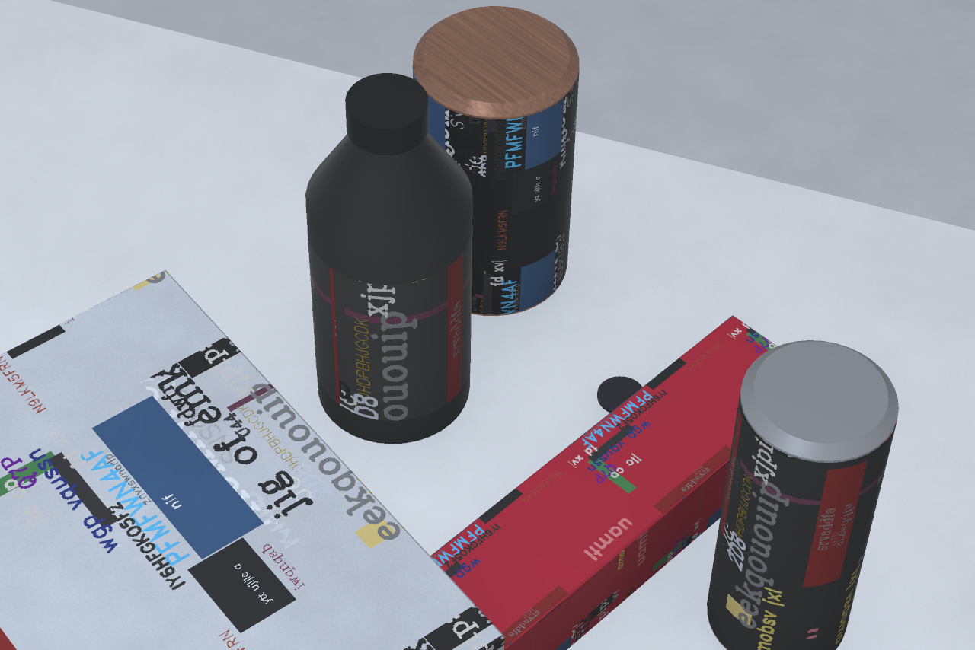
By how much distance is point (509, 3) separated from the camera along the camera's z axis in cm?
207.2

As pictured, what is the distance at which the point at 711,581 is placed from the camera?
817 millimetres

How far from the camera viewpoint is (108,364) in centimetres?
83.3

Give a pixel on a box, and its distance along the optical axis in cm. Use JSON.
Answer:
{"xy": [609, 501], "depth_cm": 82.0}

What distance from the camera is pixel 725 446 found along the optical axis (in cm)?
83.9

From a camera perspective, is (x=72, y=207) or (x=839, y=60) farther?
(x=839, y=60)

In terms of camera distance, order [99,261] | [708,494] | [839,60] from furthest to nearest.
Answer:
[839,60], [99,261], [708,494]

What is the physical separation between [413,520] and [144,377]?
0.395 ft

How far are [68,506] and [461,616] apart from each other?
0.489 ft

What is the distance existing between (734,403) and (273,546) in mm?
195

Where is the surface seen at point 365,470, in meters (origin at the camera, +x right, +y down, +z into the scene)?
(-0.049, 0.058, 0.877)

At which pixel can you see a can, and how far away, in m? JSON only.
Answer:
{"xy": [507, 144], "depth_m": 0.854}

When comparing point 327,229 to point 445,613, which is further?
point 327,229

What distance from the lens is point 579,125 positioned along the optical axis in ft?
6.429

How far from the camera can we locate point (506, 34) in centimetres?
87.0

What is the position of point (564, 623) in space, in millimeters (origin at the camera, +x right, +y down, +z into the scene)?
(28, 110, 804)

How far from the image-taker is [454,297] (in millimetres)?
839

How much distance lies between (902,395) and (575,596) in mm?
191

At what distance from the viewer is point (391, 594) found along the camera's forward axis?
0.764 metres
